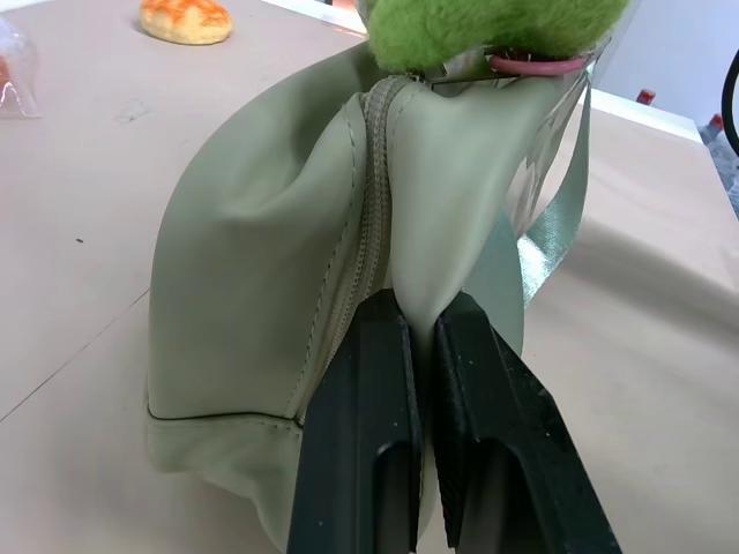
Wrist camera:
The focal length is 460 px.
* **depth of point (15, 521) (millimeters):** 159
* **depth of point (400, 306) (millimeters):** 84
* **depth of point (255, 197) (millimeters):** 101
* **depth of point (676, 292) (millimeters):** 335
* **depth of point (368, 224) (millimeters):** 96
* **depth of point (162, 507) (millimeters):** 170
